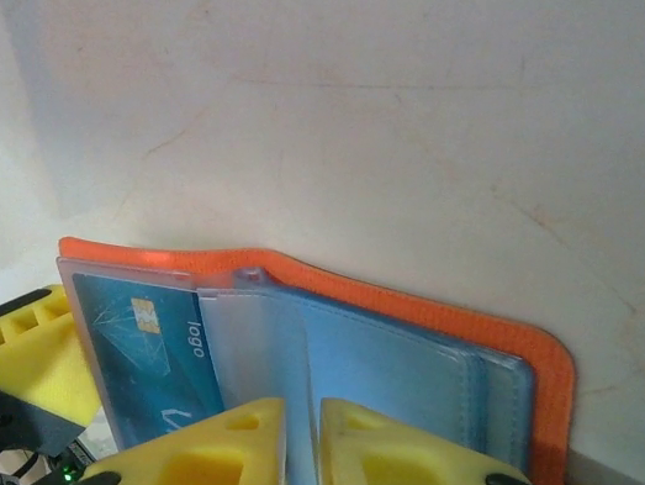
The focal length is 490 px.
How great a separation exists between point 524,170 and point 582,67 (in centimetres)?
1.5

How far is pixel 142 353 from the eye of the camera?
0.140 meters

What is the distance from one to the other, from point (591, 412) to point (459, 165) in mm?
44

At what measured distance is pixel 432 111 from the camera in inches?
3.10

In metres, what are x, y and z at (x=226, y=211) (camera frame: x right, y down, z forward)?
(-0.025, -0.008, 0.127)

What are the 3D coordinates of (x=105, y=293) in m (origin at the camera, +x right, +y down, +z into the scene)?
(-0.063, 0.015, 0.137)

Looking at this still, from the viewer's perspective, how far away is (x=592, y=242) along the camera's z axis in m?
0.069

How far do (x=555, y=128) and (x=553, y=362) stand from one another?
0.036 meters

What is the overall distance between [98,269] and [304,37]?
3.45 inches

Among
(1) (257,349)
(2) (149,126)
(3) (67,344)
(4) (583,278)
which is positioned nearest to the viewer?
(4) (583,278)

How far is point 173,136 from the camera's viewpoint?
0.132 m

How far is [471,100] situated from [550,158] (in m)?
0.014

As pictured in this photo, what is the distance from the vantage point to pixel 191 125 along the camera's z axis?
4.92 inches

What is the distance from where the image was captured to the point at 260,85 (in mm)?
103

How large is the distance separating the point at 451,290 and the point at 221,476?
4.9cm

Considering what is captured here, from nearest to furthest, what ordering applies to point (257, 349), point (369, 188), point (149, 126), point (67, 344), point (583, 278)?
point (583, 278) → point (369, 188) → point (257, 349) → point (149, 126) → point (67, 344)

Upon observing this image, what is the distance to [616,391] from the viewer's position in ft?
0.243

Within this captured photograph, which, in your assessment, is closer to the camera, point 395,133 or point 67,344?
point 395,133

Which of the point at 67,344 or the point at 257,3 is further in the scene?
the point at 67,344

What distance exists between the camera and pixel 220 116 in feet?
0.380

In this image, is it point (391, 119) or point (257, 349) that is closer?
point (391, 119)

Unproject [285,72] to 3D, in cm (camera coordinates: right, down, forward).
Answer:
(-0.8, -3.4, 9.7)

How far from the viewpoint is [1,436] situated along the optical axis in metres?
0.161
